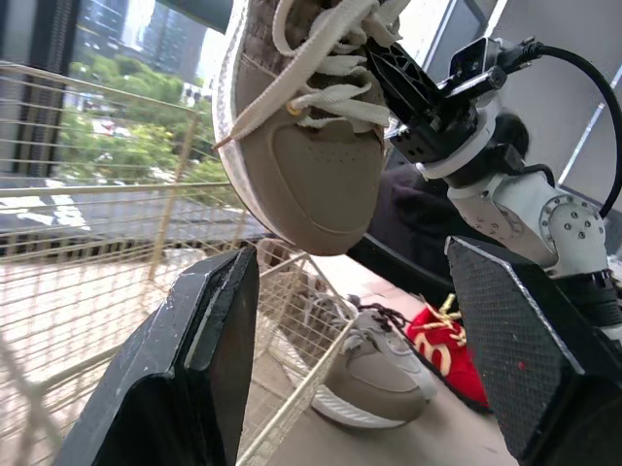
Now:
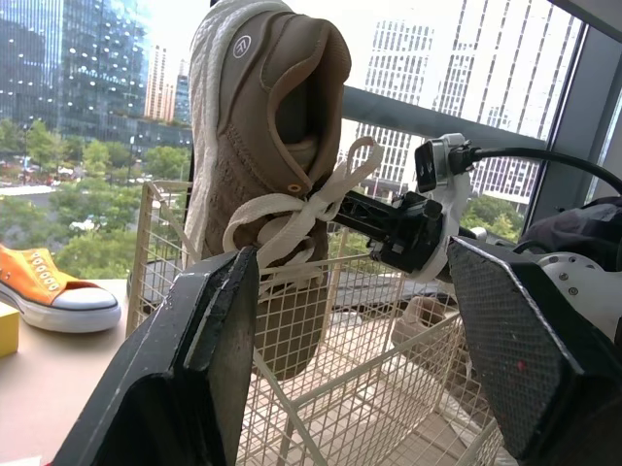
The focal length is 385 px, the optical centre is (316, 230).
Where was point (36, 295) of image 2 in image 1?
out of view
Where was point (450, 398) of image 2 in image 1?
[286, 343]
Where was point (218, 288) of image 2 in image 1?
on the gripper
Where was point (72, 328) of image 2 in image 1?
out of view
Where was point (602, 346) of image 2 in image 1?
on the gripper
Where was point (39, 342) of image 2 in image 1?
out of view
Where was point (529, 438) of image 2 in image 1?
on the gripper
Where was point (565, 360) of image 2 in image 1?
on the gripper
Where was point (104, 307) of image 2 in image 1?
out of view
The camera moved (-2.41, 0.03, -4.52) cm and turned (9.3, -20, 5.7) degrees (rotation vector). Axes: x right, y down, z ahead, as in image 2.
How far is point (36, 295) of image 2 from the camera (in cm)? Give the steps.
In image 1: out of view, so can't triangulate
Depth ~ 46.1 cm
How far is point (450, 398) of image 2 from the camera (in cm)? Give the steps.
In image 1: (286, 343)
Lens distortion: small
Corrected for the turn = (286, 343) rotated by (-9.3, 20, -5.7) degrees = (442, 417)
Shift in y = 417 - 398 = 19 px
Pixels from centre = 417 - 230 = 187 px
Depth = (focal length * move down - pixels from centre * move ahead) / shift = (385 * 0.03 - 187 * (-4.52)) / 19 = (11.55 - (-845.24)) / 19 = 856.79 / 19 = 45.1 cm
